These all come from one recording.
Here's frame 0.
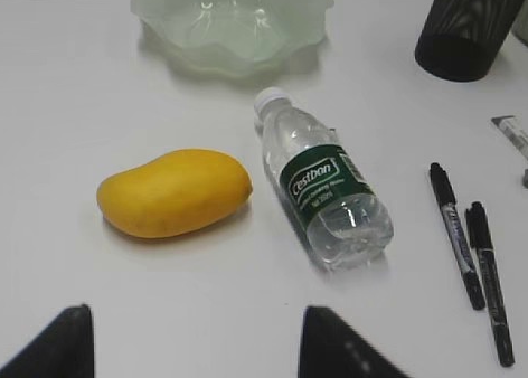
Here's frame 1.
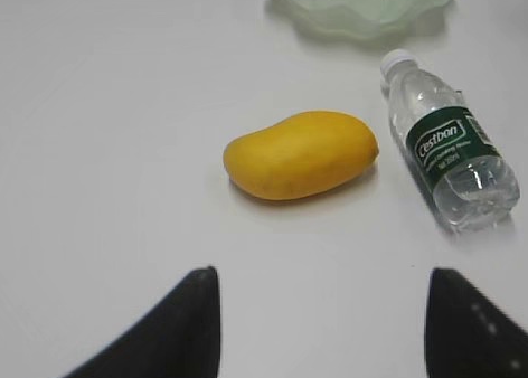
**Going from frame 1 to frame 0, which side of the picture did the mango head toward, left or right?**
Left.

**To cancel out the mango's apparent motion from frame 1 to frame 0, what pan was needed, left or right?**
Left.

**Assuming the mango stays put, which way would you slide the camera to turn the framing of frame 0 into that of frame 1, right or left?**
Left.

